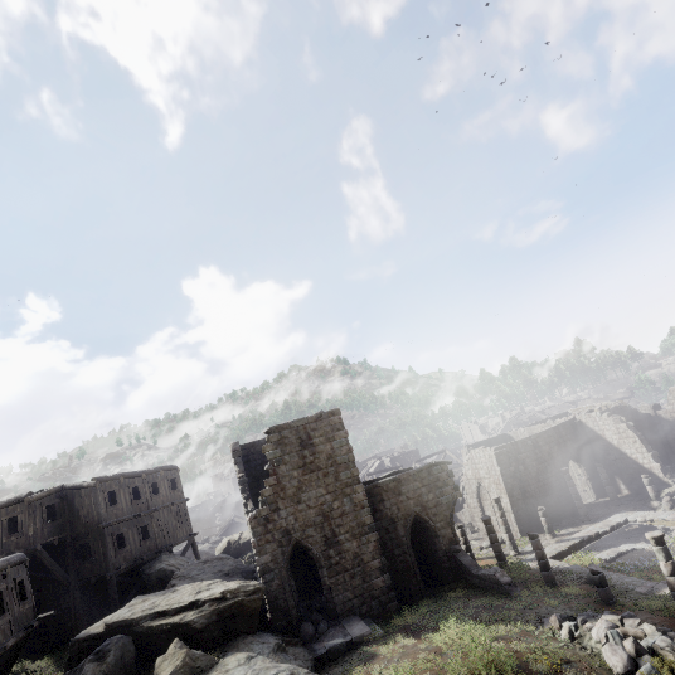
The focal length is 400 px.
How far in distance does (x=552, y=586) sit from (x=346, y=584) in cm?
1025

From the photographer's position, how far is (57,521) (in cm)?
2497

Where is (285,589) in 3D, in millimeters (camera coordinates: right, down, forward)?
(-2416, 12003, 18817)

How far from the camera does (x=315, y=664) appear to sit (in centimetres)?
1604

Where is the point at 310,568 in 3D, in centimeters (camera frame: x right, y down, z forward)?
(-159, 1423, 2433)

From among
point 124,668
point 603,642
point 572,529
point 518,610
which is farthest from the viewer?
point 572,529

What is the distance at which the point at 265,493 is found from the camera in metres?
20.1

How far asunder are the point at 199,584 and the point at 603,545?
79.3 ft

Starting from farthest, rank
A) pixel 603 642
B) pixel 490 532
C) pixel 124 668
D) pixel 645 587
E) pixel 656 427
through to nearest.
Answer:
pixel 656 427
pixel 490 532
pixel 645 587
pixel 124 668
pixel 603 642

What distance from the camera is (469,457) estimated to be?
3536 cm

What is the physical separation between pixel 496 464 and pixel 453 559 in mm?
11617

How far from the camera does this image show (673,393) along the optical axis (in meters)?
36.5

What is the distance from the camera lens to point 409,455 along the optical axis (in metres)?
65.3

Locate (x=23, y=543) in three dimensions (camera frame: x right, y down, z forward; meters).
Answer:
(-17.72, 11.79, 23.32)

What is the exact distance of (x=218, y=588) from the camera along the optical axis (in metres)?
18.1

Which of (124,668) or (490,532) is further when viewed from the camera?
(490,532)

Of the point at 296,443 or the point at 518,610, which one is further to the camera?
the point at 296,443

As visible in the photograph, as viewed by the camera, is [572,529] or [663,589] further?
[572,529]

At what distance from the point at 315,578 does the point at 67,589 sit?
48.1ft

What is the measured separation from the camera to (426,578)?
960 inches

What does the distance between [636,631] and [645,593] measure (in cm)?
606

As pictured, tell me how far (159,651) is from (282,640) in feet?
16.4

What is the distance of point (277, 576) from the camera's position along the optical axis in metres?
19.0
